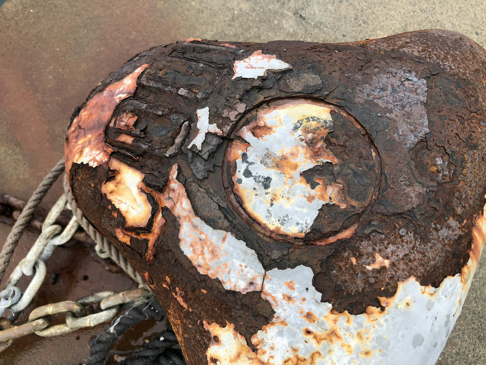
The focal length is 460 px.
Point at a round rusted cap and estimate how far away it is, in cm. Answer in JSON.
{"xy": [302, 171], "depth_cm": 46.4}
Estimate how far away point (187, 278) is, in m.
0.47
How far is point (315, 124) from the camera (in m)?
0.47
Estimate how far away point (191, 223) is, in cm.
46.6
